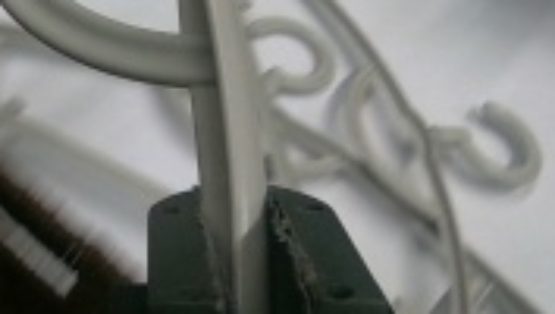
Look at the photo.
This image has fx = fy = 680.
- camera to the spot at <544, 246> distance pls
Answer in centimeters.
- 43.4 centimeters
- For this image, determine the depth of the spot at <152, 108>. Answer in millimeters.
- 406 millimeters
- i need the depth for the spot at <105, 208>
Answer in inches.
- 14.0 inches
